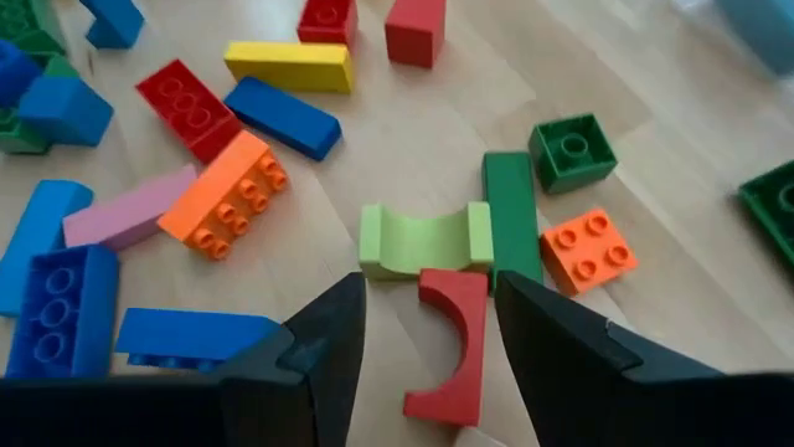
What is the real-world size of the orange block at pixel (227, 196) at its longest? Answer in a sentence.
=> Tip to tip, the orange block at pixel (227, 196) measures about 6 centimetres.
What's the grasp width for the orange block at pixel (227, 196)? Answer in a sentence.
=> The orange block at pixel (227, 196) measures 3 centimetres across.
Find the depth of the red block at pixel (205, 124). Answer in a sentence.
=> In this image, the depth of the red block at pixel (205, 124) is roughly 23 centimetres.
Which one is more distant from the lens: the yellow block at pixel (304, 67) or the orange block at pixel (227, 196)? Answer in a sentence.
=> Measured from the camera, the farther of the yellow block at pixel (304, 67) and the orange block at pixel (227, 196) is the yellow block.
